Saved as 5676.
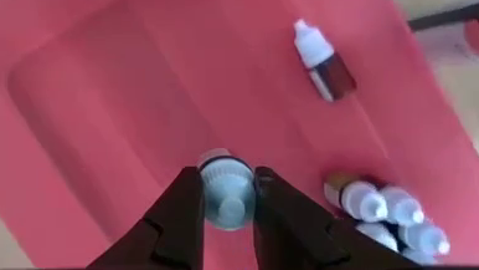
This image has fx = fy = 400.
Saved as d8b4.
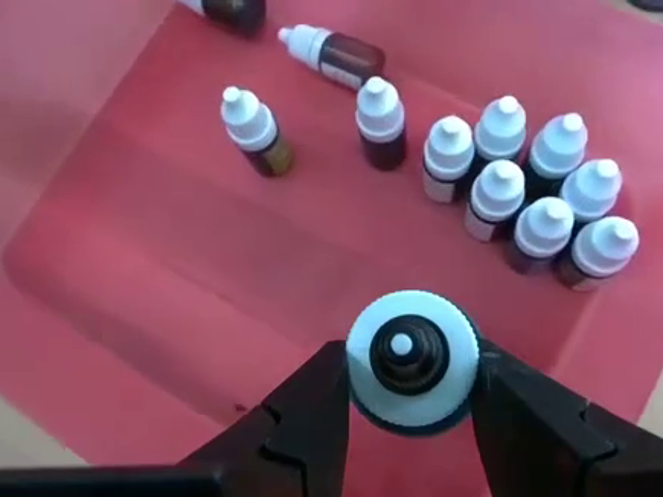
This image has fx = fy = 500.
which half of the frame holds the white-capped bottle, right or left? right
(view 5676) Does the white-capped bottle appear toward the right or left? right
